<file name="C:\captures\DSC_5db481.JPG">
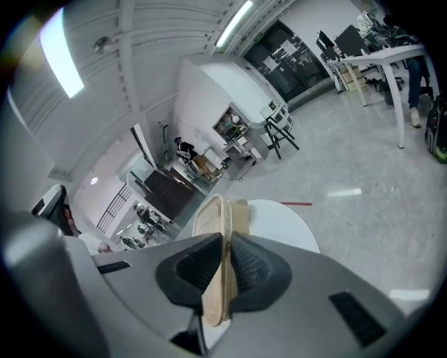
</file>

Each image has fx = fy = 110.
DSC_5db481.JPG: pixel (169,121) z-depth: 12.1 ft.
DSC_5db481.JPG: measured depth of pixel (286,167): 4.9 ft.
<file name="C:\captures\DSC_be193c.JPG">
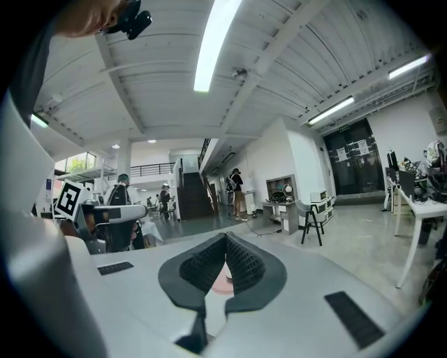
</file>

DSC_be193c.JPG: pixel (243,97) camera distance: 5.5 ft.
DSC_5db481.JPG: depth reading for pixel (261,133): 5.4 ft.
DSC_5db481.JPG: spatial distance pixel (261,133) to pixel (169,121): 12.9 ft.
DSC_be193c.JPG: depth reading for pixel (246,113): 7.8 ft.
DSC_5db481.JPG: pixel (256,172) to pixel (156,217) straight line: 13.9 ft.
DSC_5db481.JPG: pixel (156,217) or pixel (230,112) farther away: Pixel (156,217).
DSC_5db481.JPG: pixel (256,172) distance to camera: 7.0 ft.
